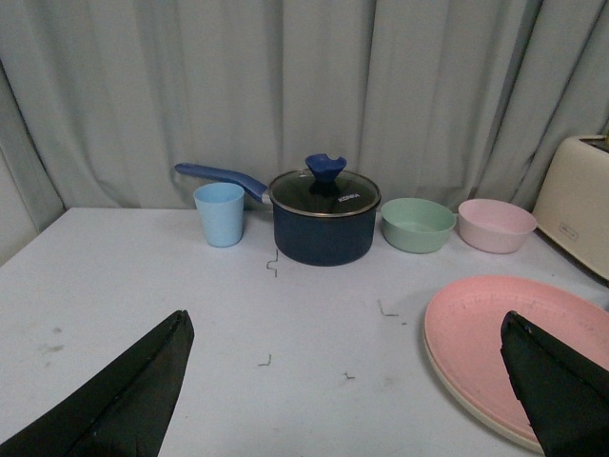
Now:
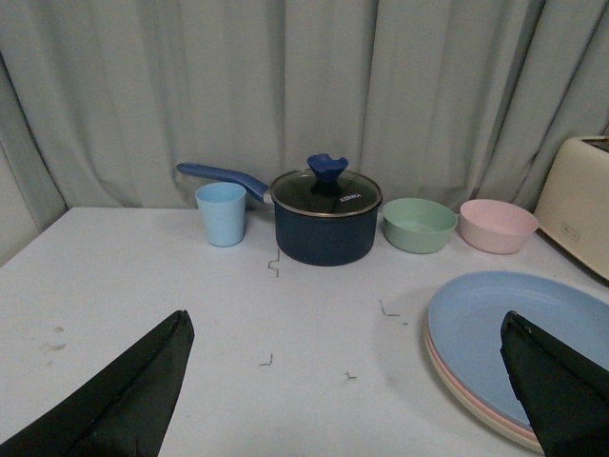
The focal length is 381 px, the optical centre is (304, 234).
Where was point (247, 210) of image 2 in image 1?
[246, 211]
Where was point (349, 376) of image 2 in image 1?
[348, 376]
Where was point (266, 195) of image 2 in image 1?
[265, 195]
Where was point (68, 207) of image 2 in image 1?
[67, 207]
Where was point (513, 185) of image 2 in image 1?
[511, 184]
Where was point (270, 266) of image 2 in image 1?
[269, 266]
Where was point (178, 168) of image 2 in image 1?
[176, 168]
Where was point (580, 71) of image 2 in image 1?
[578, 71]
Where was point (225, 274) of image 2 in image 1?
[223, 275]
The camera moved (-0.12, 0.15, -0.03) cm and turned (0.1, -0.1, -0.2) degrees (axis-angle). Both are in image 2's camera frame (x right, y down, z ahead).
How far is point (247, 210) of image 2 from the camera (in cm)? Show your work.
Match in image 1: (246, 211)
Lens distortion: small
Without the rotation = (246, 211) rotated by (-0.1, 0.1, 0.2) degrees = (247, 211)
Shift in y = 211 - 210 = 1 px, too small to triangulate
Estimated depth ≈ 71.5 cm
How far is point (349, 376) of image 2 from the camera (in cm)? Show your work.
Match in image 1: (348, 376)
Lens distortion: small
Without the rotation = (348, 376) rotated by (-0.1, 0.1, 0.2) degrees = (348, 377)
Shift in x = 348 - 349 = -1 px, too small to triangulate
Estimated depth ≈ 39.6 cm
